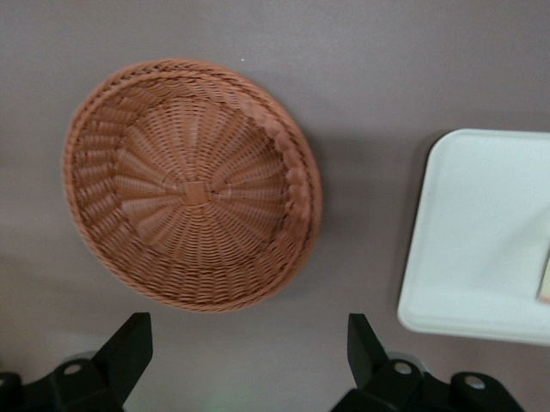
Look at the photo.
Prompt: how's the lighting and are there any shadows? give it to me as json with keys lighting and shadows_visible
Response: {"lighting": "soft and a bit dim", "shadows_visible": true}

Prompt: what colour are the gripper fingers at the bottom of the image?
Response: the gripper fingers are black.

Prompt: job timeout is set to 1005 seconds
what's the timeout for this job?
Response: 1005 seconds

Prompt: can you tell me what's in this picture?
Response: it's a view looking down at a round woven basket and a pale rounded-corner tray on a plain grey surface, with two dark gripper fingers at the bottom edge.

Prompt: is the tray seen at 482,250 closer than 20 centimetres to the camera
Write 1 for yes and 0 for no.
Response: 0

